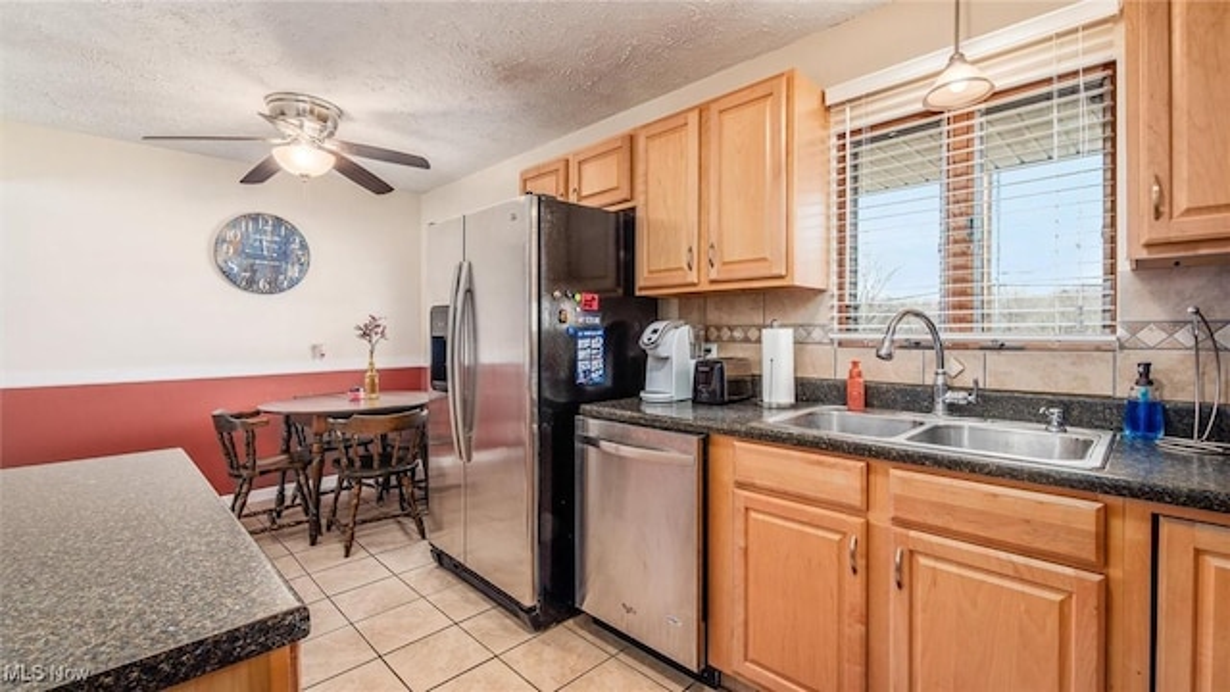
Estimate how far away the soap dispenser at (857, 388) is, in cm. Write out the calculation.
Edge pixels: (856, 359), (856, 411)
Actual size: about 19.6 cm
Size in the image = 411 - 359 = 52 px
Focal length: about 540 px
Distance from the camera = focal length * actual size / size in the image = 540 * 19.6 / 52 = 203.5 cm
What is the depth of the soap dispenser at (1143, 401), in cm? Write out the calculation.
Edge pixels: (1145, 361), (1144, 441)
Actual size: about 22.0 cm
Size in the image = sqrt((1145 - 1144)^2 + (441 - 361)^2) = 80 px
Distance from the camera = focal length * actual size / size in the image = 540 * 22.0 / 80 = 148.5 cm
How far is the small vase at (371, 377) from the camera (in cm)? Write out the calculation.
Edge pixels: (371, 357), (371, 398)
Actual size: about 27.5 cm
Size in the image = 398 - 357 = 41 px
Distance from the camera = focal length * actual size / size in the image = 540 * 27.5 / 41 = 362.2 cm
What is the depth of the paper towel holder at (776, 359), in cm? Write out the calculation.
Edge pixels: (775, 320), (775, 407)
Actual size: about 34.6 cm
Size in the image = 407 - 320 = 87 px
Distance from the camera = focal length * actual size / size in the image = 540 * 34.6 / 87 = 214.8 cm
